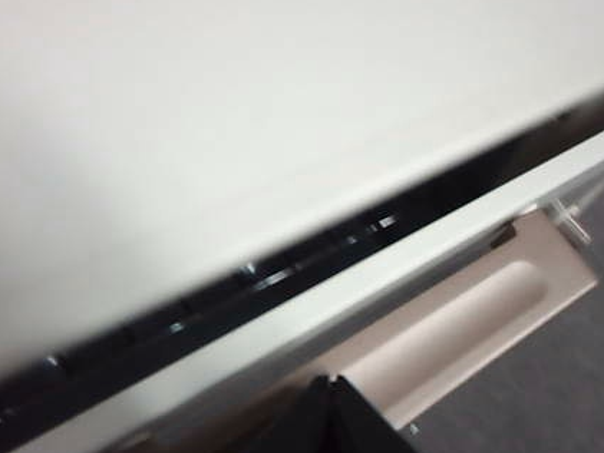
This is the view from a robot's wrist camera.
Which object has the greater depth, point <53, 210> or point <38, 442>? point <53, 210>
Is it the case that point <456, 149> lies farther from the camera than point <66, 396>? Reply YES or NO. YES
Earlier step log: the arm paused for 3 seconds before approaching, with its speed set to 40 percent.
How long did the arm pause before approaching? The arm paused for 3 seconds before approaching.
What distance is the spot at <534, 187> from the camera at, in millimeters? 173
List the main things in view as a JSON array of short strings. ["white surface", "dark gap", "white panel edge", "pinkish-beige handle", "dark gripper tip", "grey floor"]
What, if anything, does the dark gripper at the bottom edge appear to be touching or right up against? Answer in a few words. the pinkish-beige handle
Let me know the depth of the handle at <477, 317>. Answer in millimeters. 155
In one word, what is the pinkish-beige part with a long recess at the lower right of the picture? Handle
